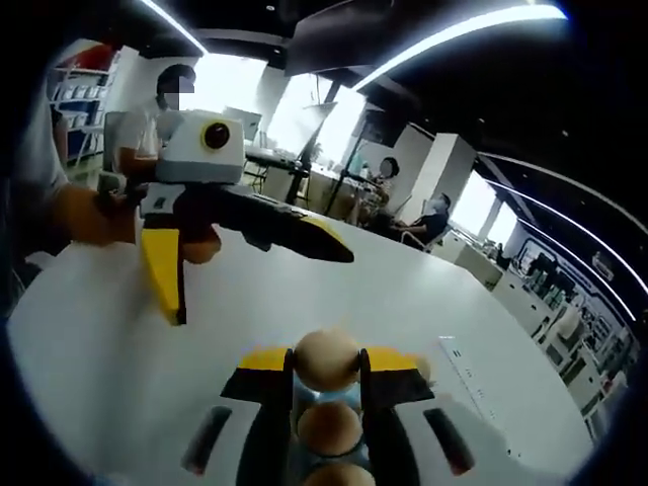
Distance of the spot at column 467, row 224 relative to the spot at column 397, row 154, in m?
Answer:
2.76
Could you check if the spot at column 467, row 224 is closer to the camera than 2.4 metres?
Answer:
No.
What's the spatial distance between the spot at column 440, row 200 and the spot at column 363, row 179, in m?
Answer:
0.87
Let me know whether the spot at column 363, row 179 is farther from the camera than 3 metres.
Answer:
No.
